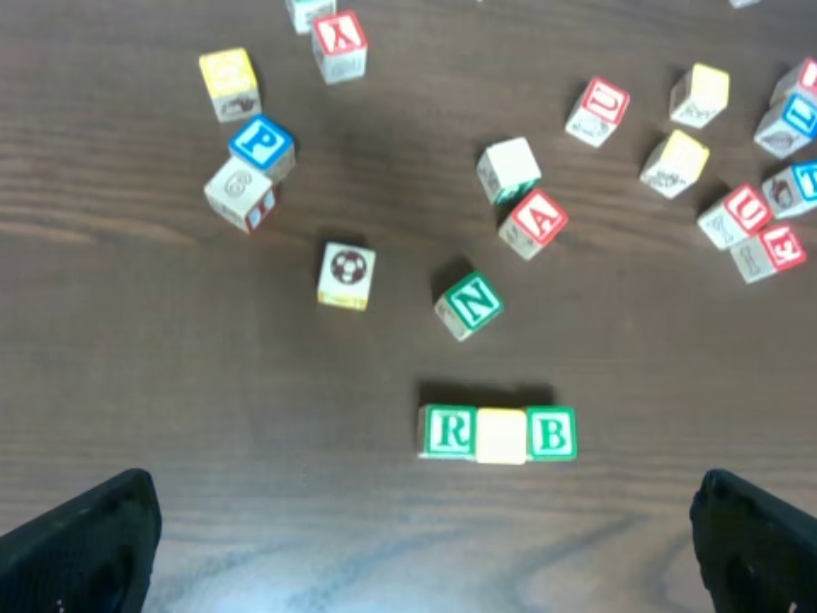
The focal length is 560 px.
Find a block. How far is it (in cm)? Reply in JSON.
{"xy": [225, 65], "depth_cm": 34.7}
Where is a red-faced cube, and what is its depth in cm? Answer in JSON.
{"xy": [339, 43], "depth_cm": 36.5}
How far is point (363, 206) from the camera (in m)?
0.373
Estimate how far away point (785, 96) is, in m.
0.436
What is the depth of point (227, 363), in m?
0.334
